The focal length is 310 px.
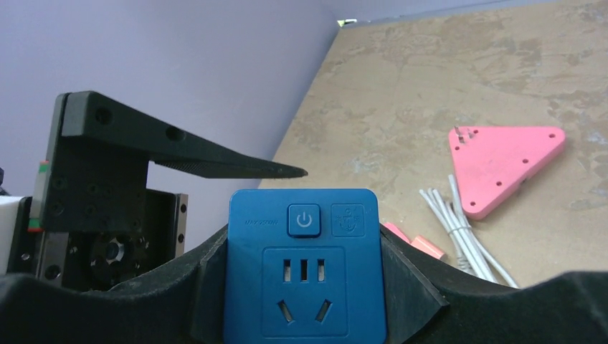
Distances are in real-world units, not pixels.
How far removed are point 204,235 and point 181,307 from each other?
23.91 inches

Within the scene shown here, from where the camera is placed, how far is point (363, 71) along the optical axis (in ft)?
2.176

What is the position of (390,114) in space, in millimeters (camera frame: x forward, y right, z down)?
(576, 149, -115)

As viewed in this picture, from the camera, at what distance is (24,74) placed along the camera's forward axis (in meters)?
0.415

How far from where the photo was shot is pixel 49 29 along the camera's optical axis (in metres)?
0.423

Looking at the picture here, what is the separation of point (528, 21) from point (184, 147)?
22.98 inches

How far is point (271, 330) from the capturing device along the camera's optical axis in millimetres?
107

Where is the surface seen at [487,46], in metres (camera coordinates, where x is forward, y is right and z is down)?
(0.520, 0.300, -0.220)

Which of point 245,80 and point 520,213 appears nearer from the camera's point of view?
point 520,213

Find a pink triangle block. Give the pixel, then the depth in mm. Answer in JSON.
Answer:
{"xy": [502, 161], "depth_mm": 400}

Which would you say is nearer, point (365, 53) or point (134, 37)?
point (134, 37)

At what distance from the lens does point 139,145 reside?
0.146 meters

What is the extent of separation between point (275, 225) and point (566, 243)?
15.42 inches

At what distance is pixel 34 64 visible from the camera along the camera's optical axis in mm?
420

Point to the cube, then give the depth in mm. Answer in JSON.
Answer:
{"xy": [305, 265], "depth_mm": 116}

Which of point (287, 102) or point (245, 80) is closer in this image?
point (245, 80)

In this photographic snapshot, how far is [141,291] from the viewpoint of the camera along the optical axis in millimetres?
67

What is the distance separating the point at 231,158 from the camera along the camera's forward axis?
0.174m

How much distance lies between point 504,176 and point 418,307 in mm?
379
